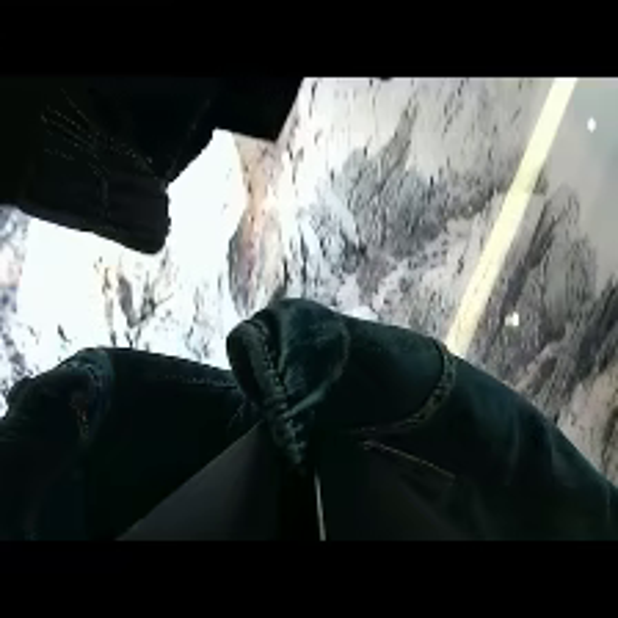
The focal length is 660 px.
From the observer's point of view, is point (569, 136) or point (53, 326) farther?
point (569, 136)

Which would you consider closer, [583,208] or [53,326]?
[53,326]

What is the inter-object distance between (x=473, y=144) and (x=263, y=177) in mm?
185

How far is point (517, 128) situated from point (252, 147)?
0.794 ft

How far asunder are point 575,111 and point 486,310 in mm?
193

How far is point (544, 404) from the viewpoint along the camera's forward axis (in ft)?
1.792

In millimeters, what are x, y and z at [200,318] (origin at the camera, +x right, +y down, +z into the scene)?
(-48, -1, 362)

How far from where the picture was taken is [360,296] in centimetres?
42.5

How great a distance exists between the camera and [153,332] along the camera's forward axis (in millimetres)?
348

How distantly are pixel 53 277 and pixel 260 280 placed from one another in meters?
0.116

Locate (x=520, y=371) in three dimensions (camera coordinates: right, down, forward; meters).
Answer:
(0.184, 0.041, 0.526)

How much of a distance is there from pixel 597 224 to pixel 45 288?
0.470m

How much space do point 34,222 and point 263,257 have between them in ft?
0.416

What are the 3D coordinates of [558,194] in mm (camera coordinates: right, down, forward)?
(222, -103, 543)

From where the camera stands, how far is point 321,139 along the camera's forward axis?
40.1 centimetres

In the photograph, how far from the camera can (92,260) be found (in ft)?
1.078

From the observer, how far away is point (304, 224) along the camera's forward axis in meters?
0.398

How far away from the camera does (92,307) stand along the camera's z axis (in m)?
0.330

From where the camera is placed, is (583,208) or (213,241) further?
(583,208)

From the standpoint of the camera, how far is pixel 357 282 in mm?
423

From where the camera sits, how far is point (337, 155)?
0.410m
